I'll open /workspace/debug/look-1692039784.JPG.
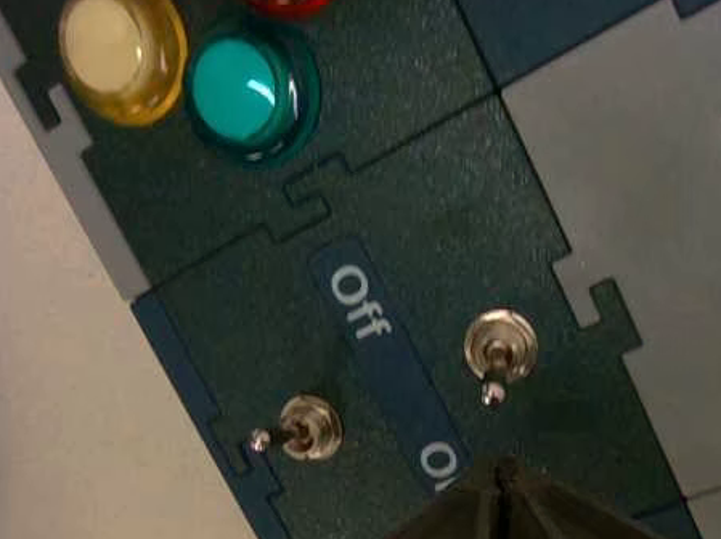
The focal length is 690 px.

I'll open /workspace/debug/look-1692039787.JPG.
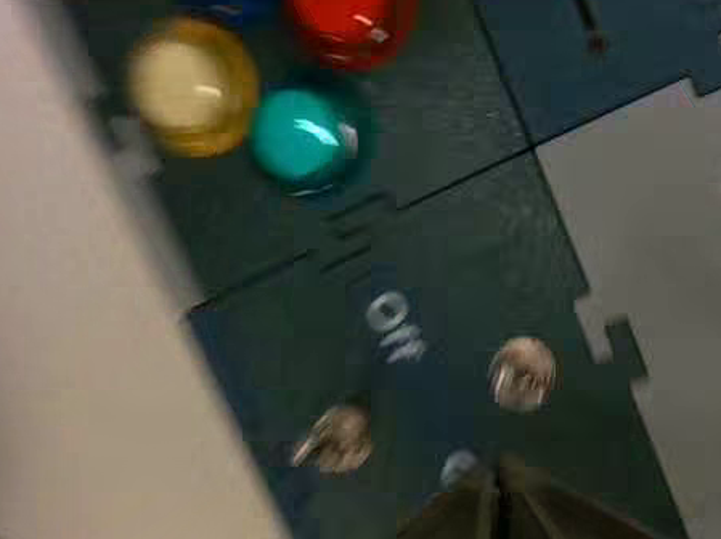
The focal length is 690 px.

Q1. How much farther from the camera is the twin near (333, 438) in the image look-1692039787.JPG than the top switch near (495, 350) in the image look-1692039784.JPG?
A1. 3.2 centimeters.

